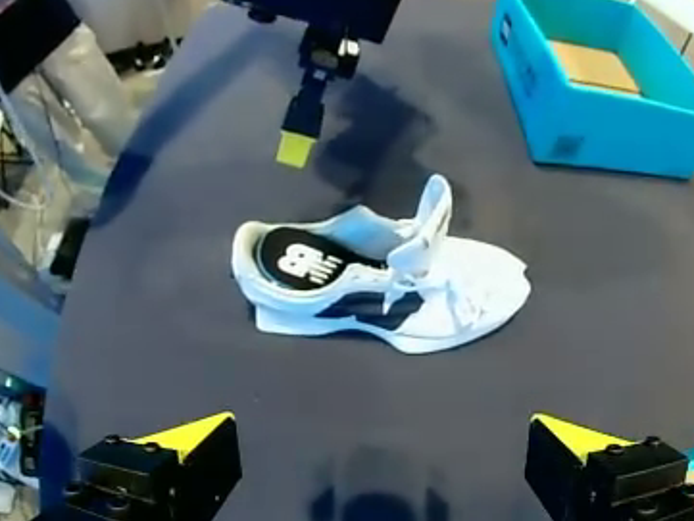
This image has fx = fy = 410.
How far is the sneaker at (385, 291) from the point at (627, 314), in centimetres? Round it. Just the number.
30

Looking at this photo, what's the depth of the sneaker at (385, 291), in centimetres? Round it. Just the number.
35

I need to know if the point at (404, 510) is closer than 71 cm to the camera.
Yes.

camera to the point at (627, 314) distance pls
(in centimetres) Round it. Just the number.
39

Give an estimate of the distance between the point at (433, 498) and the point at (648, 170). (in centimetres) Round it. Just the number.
55

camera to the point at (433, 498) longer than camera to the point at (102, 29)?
No.

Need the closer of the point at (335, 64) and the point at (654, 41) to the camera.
point at (335, 64)

